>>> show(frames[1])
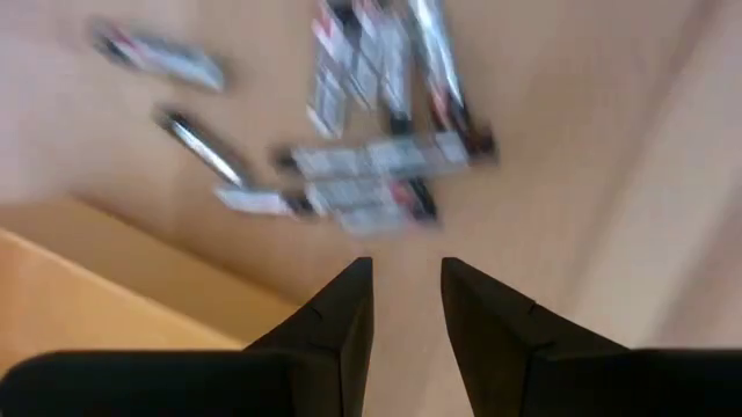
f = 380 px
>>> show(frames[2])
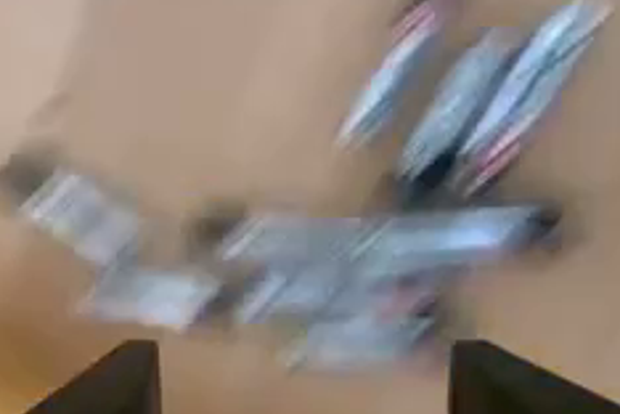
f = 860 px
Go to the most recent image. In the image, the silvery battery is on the left.
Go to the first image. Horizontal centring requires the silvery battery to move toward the right.
